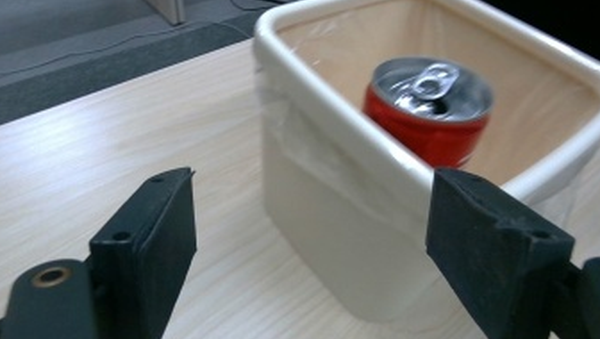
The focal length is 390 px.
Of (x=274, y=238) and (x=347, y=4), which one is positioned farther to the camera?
(x=274, y=238)

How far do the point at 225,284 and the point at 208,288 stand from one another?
12 mm

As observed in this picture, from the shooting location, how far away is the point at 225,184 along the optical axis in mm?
322

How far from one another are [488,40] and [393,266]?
16.4 centimetres

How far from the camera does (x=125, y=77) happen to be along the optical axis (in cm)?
138.8

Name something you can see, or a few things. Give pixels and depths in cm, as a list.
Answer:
- cream bin (334, 222): 22.1 cm

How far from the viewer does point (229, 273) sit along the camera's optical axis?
0.893ft

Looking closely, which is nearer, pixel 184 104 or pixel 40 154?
pixel 40 154

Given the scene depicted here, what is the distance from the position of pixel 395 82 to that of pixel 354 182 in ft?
0.162

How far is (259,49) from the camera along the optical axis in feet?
0.655

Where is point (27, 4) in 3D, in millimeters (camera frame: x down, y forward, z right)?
(-728, 1641, -1199)

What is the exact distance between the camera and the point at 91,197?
0.982 feet

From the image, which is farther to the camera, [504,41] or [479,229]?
[504,41]

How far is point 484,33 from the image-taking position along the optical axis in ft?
0.845

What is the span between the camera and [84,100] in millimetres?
370

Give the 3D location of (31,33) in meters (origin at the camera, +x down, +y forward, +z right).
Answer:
(-0.553, 1.511, -1.088)

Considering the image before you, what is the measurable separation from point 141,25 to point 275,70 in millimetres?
1672

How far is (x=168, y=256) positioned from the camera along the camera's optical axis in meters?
0.080
